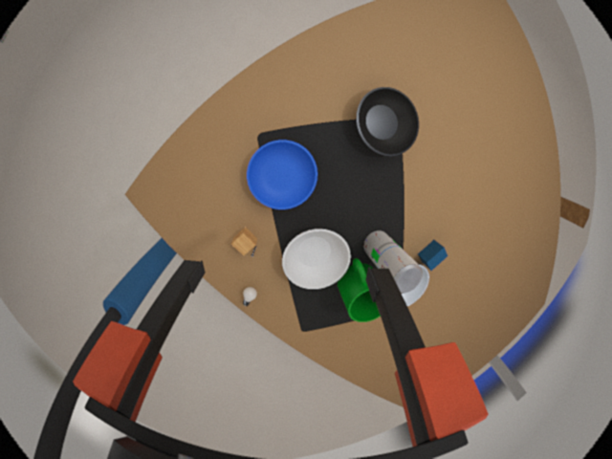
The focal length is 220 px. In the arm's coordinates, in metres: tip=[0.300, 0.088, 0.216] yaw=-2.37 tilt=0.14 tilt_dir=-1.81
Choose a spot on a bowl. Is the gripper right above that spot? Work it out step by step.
Bowl: pixel (281, 174)
Going straight down, the gripper lands at: (279, 185)
Offset right in the picture ≈ 0.004 m
Offset up in the picture ≈ 0.018 m
Picture right, in the arm's axes = (cos(yaw), sin(yaw)) = (cos(-2.37), sin(-2.37)) = (-0.717, -0.697)
Picture up, in the arm's axes = (-sin(yaw), cos(yaw)) = (0.697, -0.717)
Move = offset right × picture right + offset up × picture up = 0.004 × (-0.717, -0.697) + 0.018 × (0.697, -0.717) = (0.010, -0.016) m
Target = tip + move = (0.300, 0.088) + (0.010, -0.016) = (0.310, 0.072) m
Length of the move = √(0.010² + (-0.016)²) = 0.019 m
Lined up (within 0.02 m)? 0.019 < 0.02, so yes
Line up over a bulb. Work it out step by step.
Bulb: pixel (249, 295)
Going straight down, the gripper lands at: (279, 185)
Offset right in the picture ≈ -0.061 m
Offset up in the picture ≈ -0.205 m
Picture right, in the arm's axes = (cos(yaw), sin(yaw)) = (cos(-2.37), sin(-2.37)) = (-0.717, -0.697)
Picture up, in the arm's axes = (-sin(yaw), cos(yaw)) = (0.697, -0.717)
Move = offset right × picture right + offset up × picture up = -0.061 × (-0.717, -0.697) + (-0.205) × (0.697, -0.717) = (-0.099, 0.190) m
Target = tip + move = (0.300, 0.088) + (-0.099, 0.190) = (0.201, 0.278) m
Length of the move = √((-0.099)² + 0.190²) = 0.214 m
Lined up before the move (within 0.02 m)? 0.214 ≥ 0.02, so no
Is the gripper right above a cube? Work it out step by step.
Cube: pixel (244, 241)
Going straight down, the gripper lands at: (279, 185)
Offset right in the picture ≈ -0.058 m
Offset up in the picture ≈ -0.087 m
Picture right, in the arm's axes = (cos(yaw), sin(yaw)) = (cos(-2.37), sin(-2.37)) = (-0.717, -0.697)
Picture up, in the arm's axes = (-sin(yaw), cos(yaw)) = (0.697, -0.717)
Move = offset right × picture right + offset up × picture up = -0.058 × (-0.717, -0.697) + (-0.087) × (0.697, -0.717) = (-0.019, 0.103) m
Target = tip + move = (0.300, 0.088) + (-0.019, 0.103) = (0.281, 0.191) m
Length of the move = √((-0.019)² + 0.103²) = 0.105 m
Lined up (within 0.02 m)? 0.105 ≥ 0.02, so no
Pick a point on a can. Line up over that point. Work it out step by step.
Can: pixel (393, 260)
Going straight down, the gripper lands at: (279, 185)
Offset right in the picture ≈ 0.168 m
Offset up in the picture ≈ -0.088 m
Picture right, in the arm's axes = (cos(yaw), sin(yaw)) = (cos(-2.37), sin(-2.37)) = (-0.717, -0.697)
Picture up, in the arm's axes = (-sin(yaw), cos(yaw)) = (0.697, -0.717)
Move = offset right × picture right + offset up × picture up = 0.168 × (-0.717, -0.697) + (-0.088) × (0.697, -0.717) = (-0.182, -0.054) m
Target = tip + move = (0.300, 0.088) + (-0.182, -0.054) = (0.118, 0.034) m
Length of the move = √((-0.182)² + (-0.054)²) = 0.190 m
Lined up before the move (within 0.02 m)? 0.190 ≥ 0.02, so no
